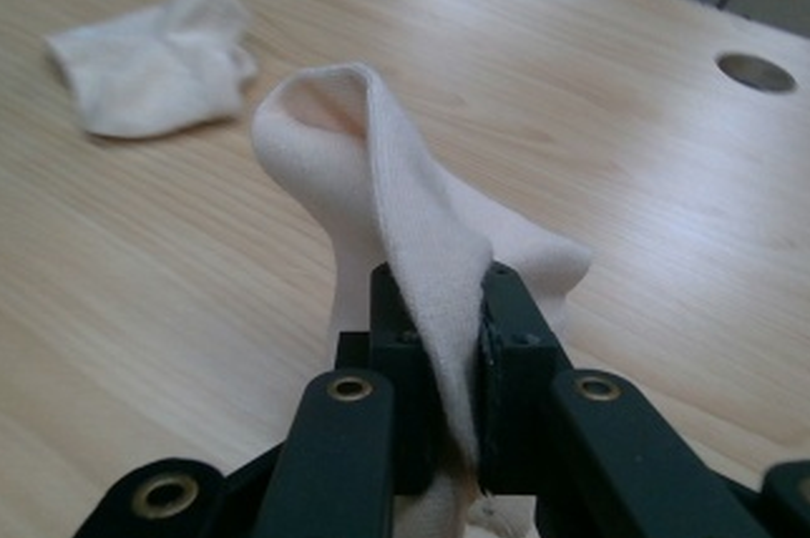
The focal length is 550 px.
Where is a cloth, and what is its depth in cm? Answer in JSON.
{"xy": [159, 66], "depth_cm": 24.3}
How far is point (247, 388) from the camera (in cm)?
16.7
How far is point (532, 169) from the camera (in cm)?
25.4
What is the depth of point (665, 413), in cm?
17.8
